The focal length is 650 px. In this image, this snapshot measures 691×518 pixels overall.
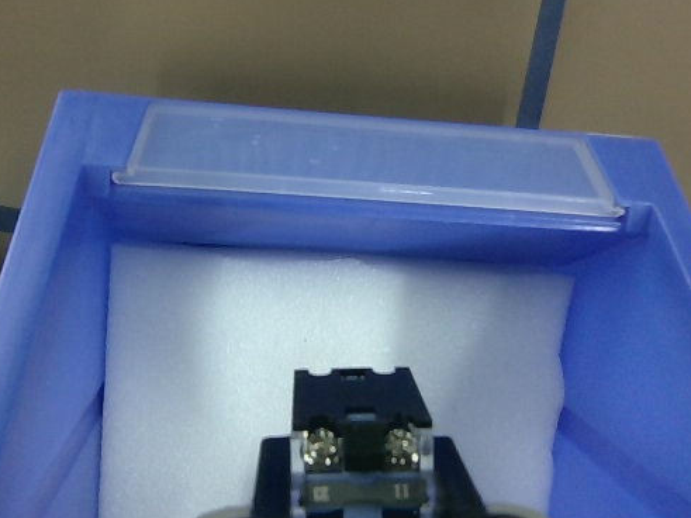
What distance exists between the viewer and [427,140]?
210 mm

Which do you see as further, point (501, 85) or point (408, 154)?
point (501, 85)

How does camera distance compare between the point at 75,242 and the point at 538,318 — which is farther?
the point at 538,318

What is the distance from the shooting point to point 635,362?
8.45 inches

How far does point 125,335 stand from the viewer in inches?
8.81

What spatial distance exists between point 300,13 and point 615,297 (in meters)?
0.154

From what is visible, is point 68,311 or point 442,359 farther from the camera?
point 442,359

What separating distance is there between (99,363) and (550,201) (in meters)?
0.156

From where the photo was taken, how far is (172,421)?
232 millimetres

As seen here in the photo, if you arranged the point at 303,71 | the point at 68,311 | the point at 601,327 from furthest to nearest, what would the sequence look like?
1. the point at 303,71
2. the point at 601,327
3. the point at 68,311

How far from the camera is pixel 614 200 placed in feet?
0.678

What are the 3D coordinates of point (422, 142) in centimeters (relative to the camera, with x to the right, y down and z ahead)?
(2.5, -3.7, 20.9)

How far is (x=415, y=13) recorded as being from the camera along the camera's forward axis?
25.7 cm

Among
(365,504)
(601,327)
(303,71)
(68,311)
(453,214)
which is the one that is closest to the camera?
(365,504)

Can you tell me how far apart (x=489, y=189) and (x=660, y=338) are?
0.224 feet

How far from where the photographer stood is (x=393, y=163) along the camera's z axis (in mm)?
201

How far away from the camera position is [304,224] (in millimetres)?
205

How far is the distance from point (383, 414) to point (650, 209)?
0.378ft

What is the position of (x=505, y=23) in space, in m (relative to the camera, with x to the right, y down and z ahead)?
(0.064, -0.094, 0.263)

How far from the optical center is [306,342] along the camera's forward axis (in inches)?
9.34

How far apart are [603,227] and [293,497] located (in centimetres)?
12.9

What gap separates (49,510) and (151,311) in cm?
7.2

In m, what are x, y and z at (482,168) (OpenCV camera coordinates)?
(0.042, -0.028, 0.206)
